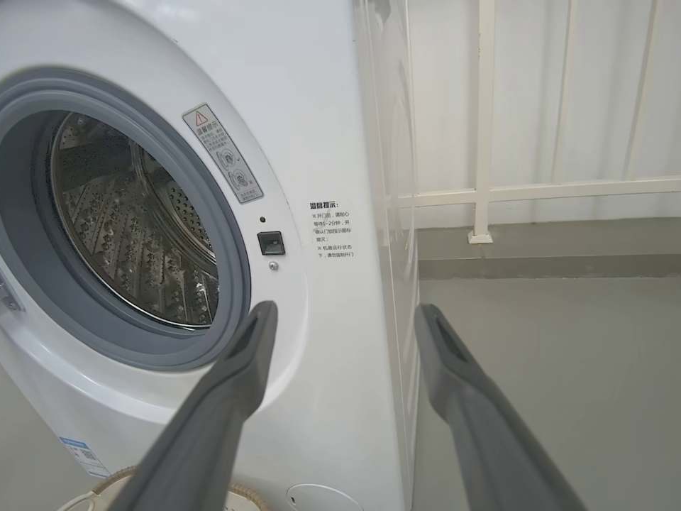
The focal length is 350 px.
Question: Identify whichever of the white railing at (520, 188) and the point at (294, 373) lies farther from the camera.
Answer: The white railing at (520, 188)

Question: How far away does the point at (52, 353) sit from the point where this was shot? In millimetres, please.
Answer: Roughly 458 mm

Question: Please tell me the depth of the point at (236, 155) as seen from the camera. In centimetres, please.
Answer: Roughly 26.9 cm

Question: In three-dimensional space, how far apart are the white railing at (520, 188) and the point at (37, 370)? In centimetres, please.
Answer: Roughly 110.9 cm

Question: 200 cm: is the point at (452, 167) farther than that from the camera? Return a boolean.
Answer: False

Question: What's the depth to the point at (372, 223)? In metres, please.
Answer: Roughly 0.253 m

